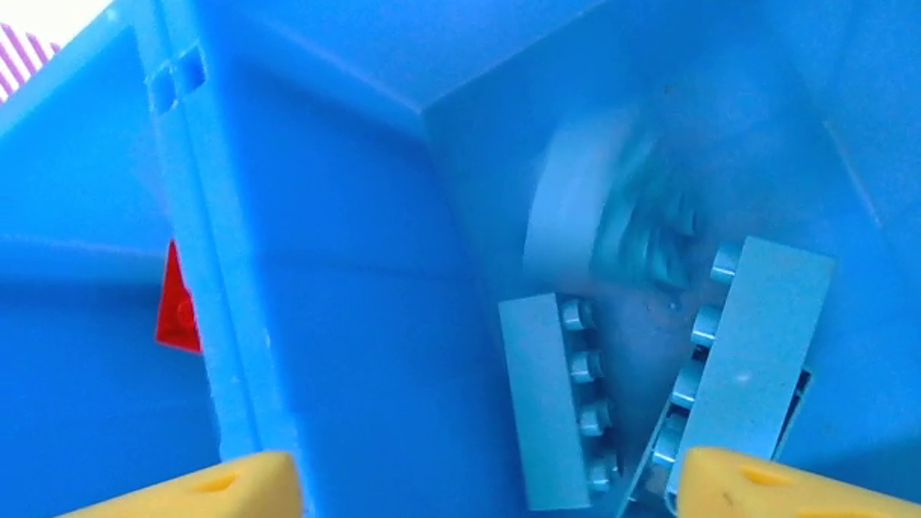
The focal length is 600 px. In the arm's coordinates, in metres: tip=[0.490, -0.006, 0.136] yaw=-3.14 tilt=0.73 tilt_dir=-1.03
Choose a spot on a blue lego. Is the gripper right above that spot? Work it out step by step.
Blue lego: pixel (564, 420)
Going straight down, the gripper lands at: (633, 407)
Gap right in the image: about -0.015 m
Gap up in the image: about -0.002 m
Image right, in the arm's axes = (cos(yaw), sin(yaw)) = (cos(-3.14), sin(-3.14)) = (-1.000, -0.002)
Image up, in the arm's axes = (-sin(yaw), cos(yaw)) = (0.002, -1.000)
Move = gap right * image right + gap up * image up = -0.015 * (-1.000, -0.002) + (-0.002) * (0.002, -1.000) = (0.015, 0.002) m
Target = tip + move = (0.490, -0.006) + (0.015, 0.002) = (0.505, -0.004) m
Length of the move = sqrt(0.015^2 + 0.002^2) = 0.015 m
Lined up (within 0.02 m)? 0.015 < 0.02, so yes
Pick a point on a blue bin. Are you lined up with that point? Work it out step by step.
Blue bin: pixel (365, 65)
Going straight down, the gripper lands at: (633, 407)
Gap right in the image: about -0.076 m
Gap up in the image: about 0.116 m
Image right, in the arm's axes = (cos(yaw), sin(yaw)) = (cos(-3.14), sin(-3.14)) = (-1.000, -0.002)
Image up, in the arm's axes = (-sin(yaw), cos(yaw)) = (0.002, -1.000)
Move = gap right * image right + gap up * image up = -0.076 * (-1.000, -0.002) + 0.116 * (0.002, -1.000) = (0.076, -0.116) m
Target = tip + move = (0.490, -0.006) + (0.076, -0.116) = (0.566, -0.122) m
Length of the move = sqrt(0.076^2 + (-0.116)^2) = 0.139 m
Lined up (within 0.02 m)? 0.139 >= 0.02, so no
